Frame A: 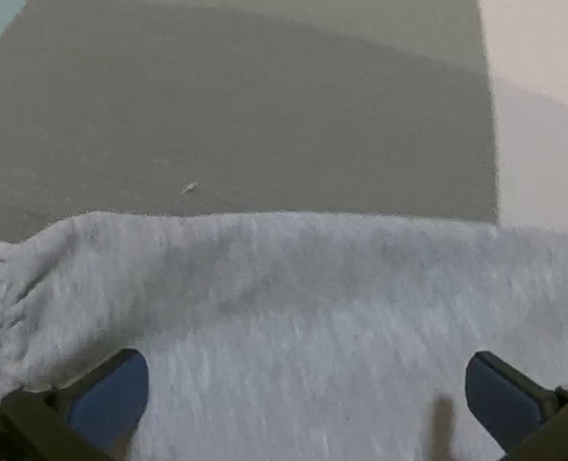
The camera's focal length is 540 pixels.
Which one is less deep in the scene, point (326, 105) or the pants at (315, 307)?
the pants at (315, 307)
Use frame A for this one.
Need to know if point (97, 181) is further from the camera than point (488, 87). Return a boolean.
false
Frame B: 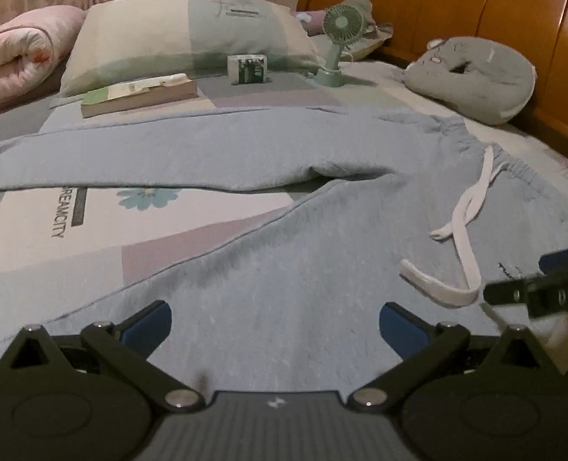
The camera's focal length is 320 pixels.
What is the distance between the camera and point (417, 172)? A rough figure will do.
38 cm
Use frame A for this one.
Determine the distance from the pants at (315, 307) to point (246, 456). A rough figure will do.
5 cm
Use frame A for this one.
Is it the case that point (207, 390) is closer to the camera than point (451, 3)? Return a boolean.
true
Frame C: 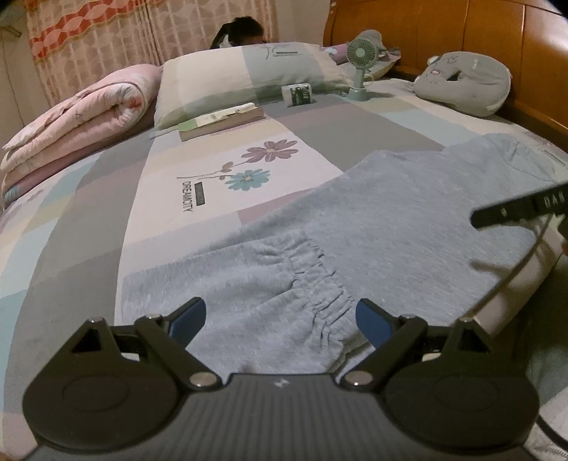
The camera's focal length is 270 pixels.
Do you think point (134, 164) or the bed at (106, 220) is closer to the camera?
the bed at (106, 220)
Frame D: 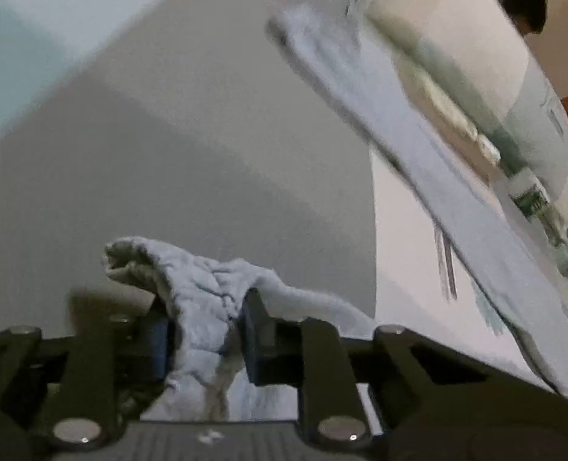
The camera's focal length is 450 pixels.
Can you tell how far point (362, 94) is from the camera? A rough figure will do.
47 cm
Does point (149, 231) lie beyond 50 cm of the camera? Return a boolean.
false
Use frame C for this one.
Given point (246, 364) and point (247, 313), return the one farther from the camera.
point (247, 313)
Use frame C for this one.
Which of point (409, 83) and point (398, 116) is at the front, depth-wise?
point (398, 116)
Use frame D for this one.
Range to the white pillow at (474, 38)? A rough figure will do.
78 cm
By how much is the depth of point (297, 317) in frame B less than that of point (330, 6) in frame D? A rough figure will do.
46 cm
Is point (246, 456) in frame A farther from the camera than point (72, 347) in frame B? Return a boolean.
true
